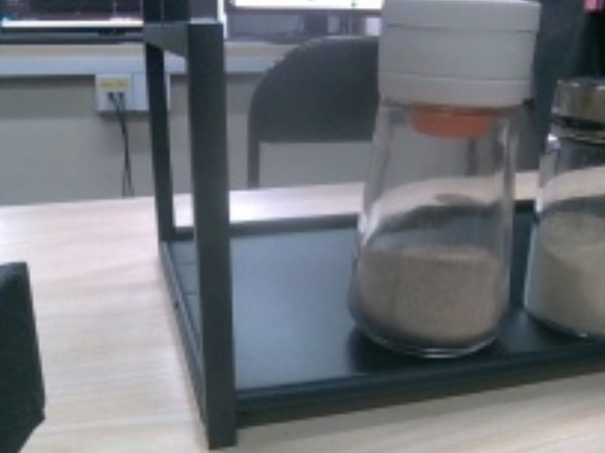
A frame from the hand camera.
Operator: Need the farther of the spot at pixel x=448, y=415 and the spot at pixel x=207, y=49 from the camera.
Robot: spot at pixel x=448, y=415
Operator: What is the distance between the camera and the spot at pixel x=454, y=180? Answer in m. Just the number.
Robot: 0.308
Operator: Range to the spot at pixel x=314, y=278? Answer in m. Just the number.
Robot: 0.427
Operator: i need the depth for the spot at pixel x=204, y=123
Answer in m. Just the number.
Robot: 0.228
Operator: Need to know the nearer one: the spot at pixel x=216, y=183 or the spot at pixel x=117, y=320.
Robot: spot at pixel x=216, y=183
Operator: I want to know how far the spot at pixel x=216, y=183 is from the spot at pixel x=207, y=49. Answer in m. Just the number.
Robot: 0.047
